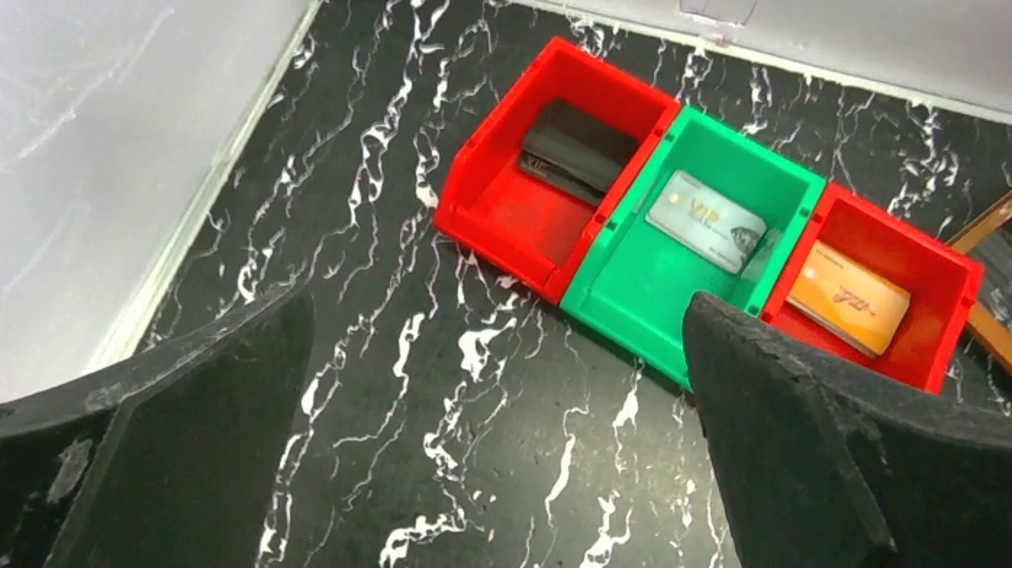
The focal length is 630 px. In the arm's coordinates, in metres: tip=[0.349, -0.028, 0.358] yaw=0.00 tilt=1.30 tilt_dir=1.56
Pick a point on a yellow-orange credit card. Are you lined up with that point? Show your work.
Yellow-orange credit card: at (841, 293)
Spot straight below the gripper: (492, 441)
Gap right in the image ≈ 0.274 m
Gap up in the image ≈ 0.107 m
Image right, in the arm's axes = (cos(yaw), sin(yaw)) = (cos(0.00), sin(0.00)) = (1.000, 0.000)
Image up, in the arm's axes = (-sin(yaw), cos(yaw)) = (0.000, 1.000)
Move = gap right · image right + gap up · image up = 0.274 · (1.000, 0.000) + 0.107 · (0.000, 1.000) = (0.274, 0.107) m
Goal = tip + move = (0.349, -0.028) + (0.274, 0.107) = (0.623, 0.079) m
Distance to move = √(0.274² + 0.107²) = 0.294 m
Lined up (within 0.02 m)? 0.294 ≥ 0.02, so no
